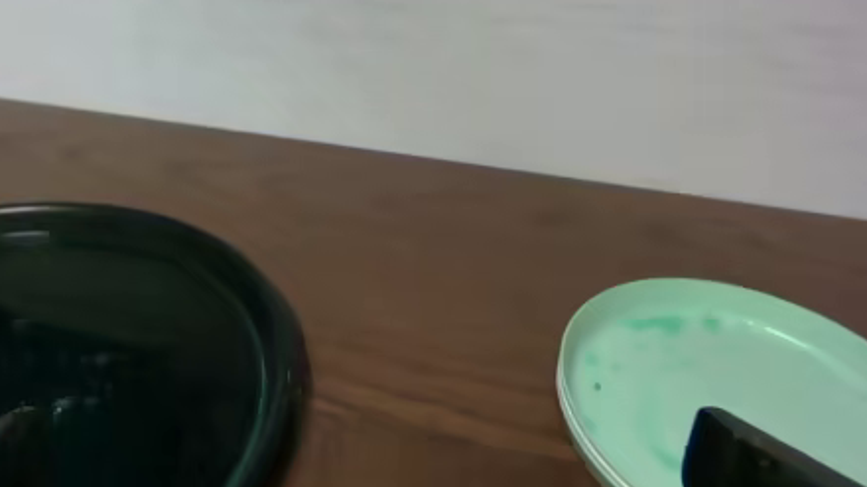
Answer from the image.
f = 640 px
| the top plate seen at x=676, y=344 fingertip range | 32.5 centimetres |
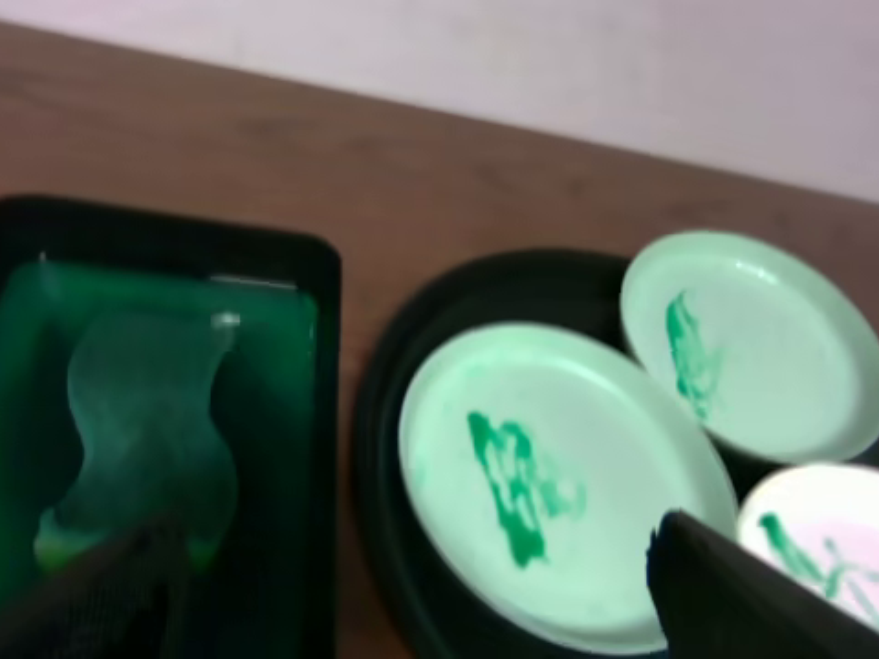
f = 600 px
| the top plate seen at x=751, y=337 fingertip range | 40.2 centimetres |
